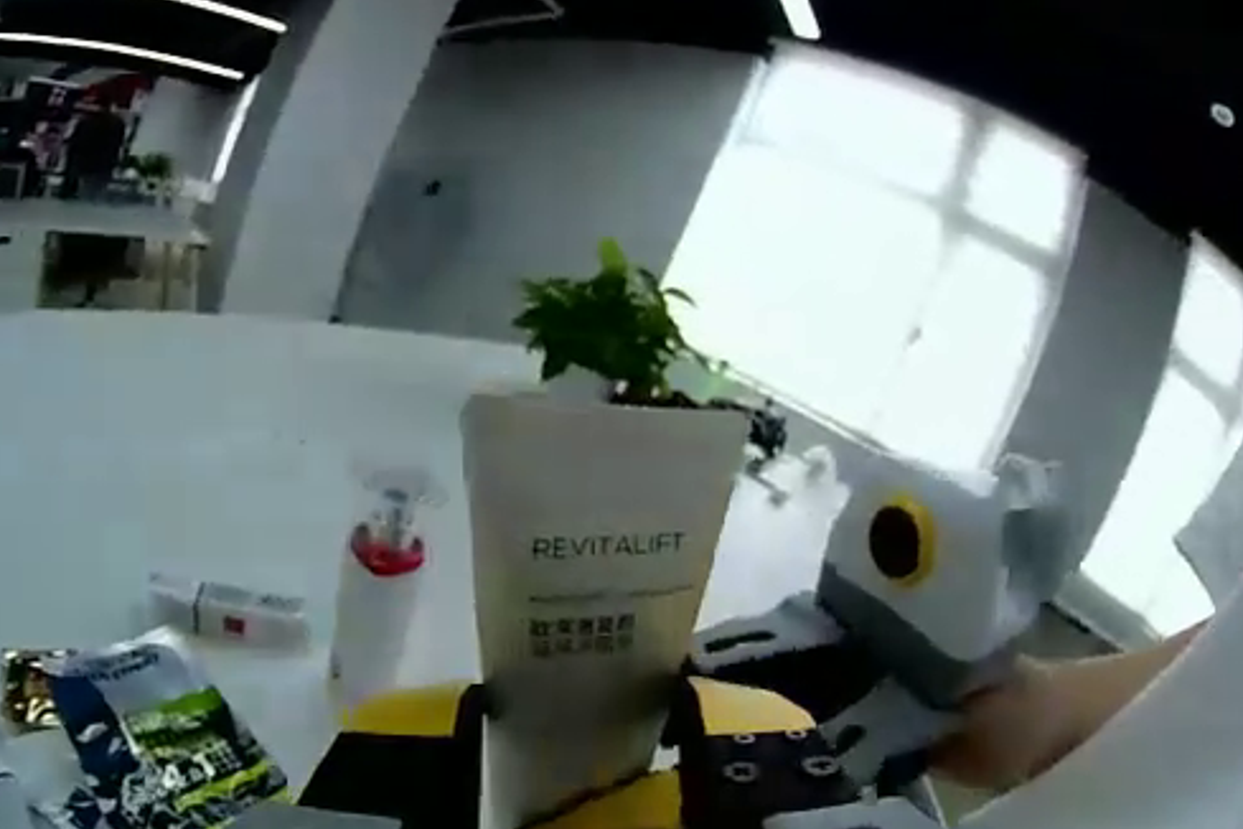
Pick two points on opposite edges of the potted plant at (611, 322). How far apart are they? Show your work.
Actual size ≈ 32.3 cm
Endpoints: (514, 322), (674, 322)
Size in pixels = 674 − 514 = 160 px
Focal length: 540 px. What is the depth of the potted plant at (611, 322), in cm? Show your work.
Depth = focal length × actual size ÷ size in pixels = 540 × 32.3 ÷ 160 = 109.0 cm
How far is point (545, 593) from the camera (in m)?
0.10
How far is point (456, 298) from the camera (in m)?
3.02
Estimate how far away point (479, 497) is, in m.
0.10
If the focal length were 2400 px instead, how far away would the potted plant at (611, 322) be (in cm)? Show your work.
Depth = focal length × actual size ÷ size in pixels = 2400 × 32.3 ÷ 160 = 484.5 cm
